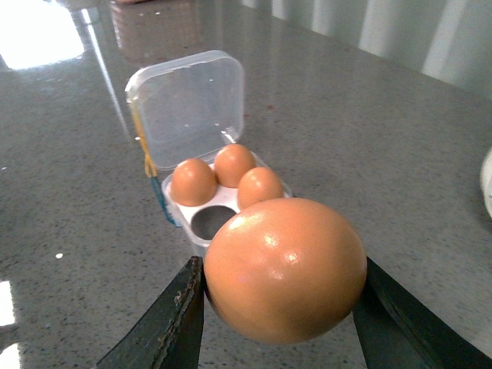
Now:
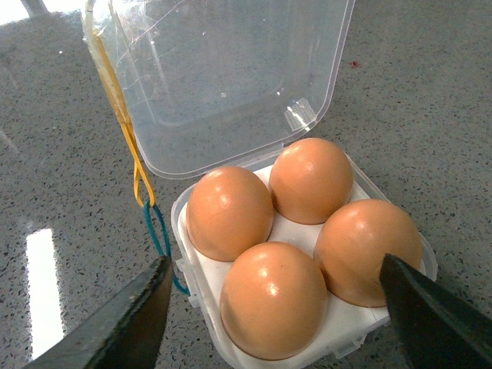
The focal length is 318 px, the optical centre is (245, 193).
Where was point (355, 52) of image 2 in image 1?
[270, 100]
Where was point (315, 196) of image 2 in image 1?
[235, 171]
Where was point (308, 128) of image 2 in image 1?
[234, 142]
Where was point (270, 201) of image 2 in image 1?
[214, 177]
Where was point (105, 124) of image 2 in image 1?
[107, 151]
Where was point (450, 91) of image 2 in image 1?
[325, 121]
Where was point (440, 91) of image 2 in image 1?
[320, 121]
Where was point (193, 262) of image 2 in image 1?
[176, 207]
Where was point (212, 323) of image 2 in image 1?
[188, 229]
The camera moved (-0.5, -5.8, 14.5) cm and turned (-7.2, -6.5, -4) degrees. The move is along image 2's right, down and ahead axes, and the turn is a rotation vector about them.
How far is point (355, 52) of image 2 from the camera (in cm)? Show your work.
Match in image 1: (270, 100)
Lens distortion: small
Without the rotation = (270, 100) rotated by (7.2, 6.5, 4) degrees = (317, 56)
Parallax in x = 317 - 355 = -38 px
Pixels from centre = 317 - 245 = 72 px
Depth = (focal length · move right - pixels from centre · move ahead) / parallax = (318 · (-0.5) - 72 · 14.5) / (-38) = (-159 - 1044) / (-38) = -1203 / (-38) = 31.7 cm
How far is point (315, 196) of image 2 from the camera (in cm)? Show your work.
Match in image 1: (235, 171)
Lens distortion: small
Without the rotation = (235, 171) rotated by (7.2, 6.5, 4) degrees = (274, 131)
Parallax in y = 131 - 196 = -65 px
Pixels from centre = 131 - 193 = -62 px
Depth = (focal length · move down - pixels from centre · move ahead) / parallax = (318 · (-5.8) - (-62) · 14.5) / (-65) = (-1844.4 - (-899)) / (-65) = -945.4 / (-65) = 14.5 cm
